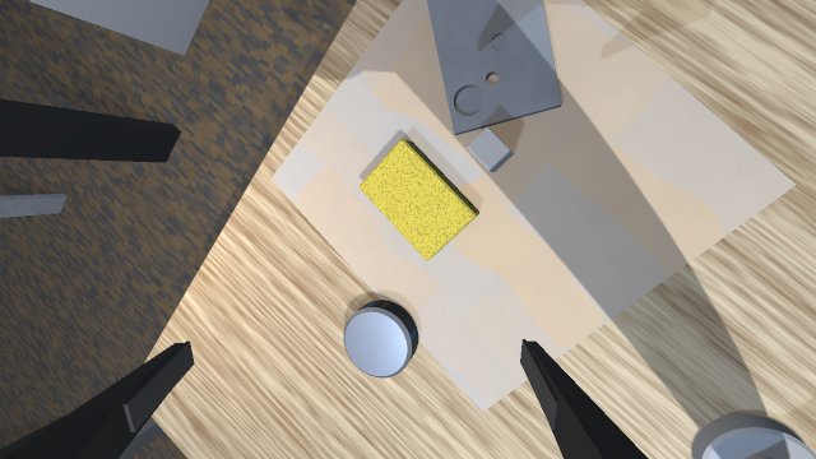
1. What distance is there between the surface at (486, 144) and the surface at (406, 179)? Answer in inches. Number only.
3.7
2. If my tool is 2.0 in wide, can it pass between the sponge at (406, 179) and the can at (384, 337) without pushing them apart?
Yes
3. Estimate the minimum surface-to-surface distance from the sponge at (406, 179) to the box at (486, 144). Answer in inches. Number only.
1.6
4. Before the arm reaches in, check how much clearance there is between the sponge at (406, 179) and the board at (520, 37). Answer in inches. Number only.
1.5
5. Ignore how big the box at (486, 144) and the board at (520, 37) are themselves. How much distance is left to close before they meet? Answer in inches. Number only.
0.3
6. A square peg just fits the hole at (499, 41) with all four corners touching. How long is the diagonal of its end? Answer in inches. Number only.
0.6
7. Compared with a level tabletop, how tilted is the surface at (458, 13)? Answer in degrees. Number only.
0
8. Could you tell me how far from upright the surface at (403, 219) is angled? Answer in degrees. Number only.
90
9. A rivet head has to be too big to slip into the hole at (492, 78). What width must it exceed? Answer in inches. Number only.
0.5
